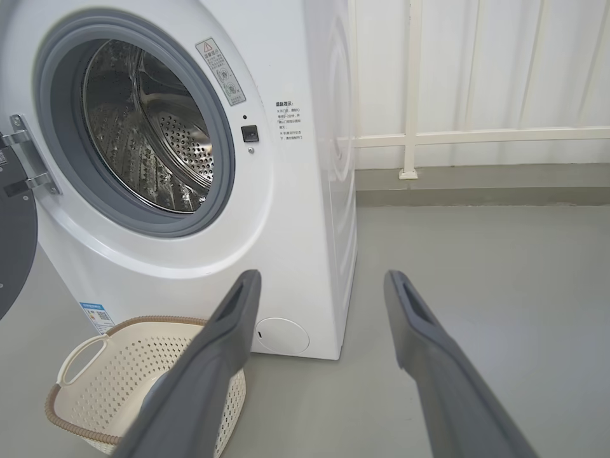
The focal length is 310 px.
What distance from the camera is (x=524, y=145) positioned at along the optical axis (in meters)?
1.181

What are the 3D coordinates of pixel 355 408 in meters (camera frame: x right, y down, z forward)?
(0.088, 0.313, 0.541)

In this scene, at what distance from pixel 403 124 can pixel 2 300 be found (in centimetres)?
121.5

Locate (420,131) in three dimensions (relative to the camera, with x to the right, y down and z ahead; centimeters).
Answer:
(44.5, -37.1, 119.0)

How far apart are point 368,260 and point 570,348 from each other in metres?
0.495

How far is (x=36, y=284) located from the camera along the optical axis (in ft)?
3.374

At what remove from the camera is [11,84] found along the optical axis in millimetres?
466

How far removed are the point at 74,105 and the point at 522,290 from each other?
3.302 feet

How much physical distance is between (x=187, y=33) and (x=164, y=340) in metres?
0.547

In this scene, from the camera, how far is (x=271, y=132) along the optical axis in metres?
0.404

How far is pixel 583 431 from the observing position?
0.454 metres

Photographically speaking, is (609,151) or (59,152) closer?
(59,152)

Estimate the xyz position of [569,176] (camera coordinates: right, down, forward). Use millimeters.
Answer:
(966, -191, 1097)

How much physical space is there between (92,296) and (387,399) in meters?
0.636

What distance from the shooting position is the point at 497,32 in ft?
3.246

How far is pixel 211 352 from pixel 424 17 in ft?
4.150

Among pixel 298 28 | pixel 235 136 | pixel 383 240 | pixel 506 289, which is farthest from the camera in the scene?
pixel 383 240

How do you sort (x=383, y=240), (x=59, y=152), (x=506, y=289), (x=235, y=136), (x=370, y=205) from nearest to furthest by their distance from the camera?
(x=235, y=136) → (x=59, y=152) → (x=506, y=289) → (x=383, y=240) → (x=370, y=205)

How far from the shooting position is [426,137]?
3.762ft

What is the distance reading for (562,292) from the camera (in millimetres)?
719

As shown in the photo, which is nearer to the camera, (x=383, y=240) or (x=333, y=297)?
(x=333, y=297)

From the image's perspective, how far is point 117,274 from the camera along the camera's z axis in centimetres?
61.2
